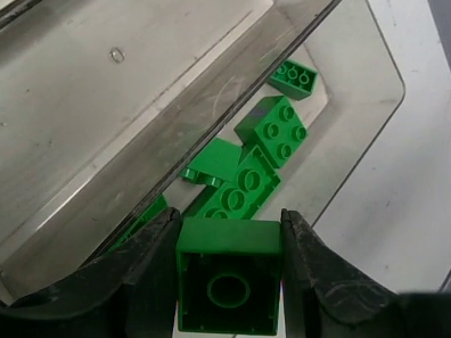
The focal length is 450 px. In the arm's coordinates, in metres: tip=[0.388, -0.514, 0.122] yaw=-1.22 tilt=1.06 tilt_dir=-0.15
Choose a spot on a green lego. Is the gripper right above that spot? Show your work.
Green lego: pixel (228, 288)
Spot straight below the gripper: (231, 219)
Offset right in the picture ≈ -0.012 m
Offset up in the picture ≈ -0.018 m
Picture right, in the arm's axes = (cos(yaw), sin(yaw)) = (cos(-1.22), sin(-1.22)) = (0.344, -0.939)
Picture up, in the arm's axes = (-sin(yaw), cos(yaw)) = (0.939, 0.344)
Move = offset right * picture right + offset up * picture up = -0.012 * (0.344, -0.939) + (-0.018) * (0.939, 0.344) = (-0.021, 0.005) m
Goal = tip + move = (0.388, -0.514) + (-0.021, 0.005) = (0.367, -0.509) m
Length of the move = sqrt((-0.021)^2 + 0.005^2) = 0.022 m
Lined up (within 0.02 m)? 0.022 >= 0.02, so no
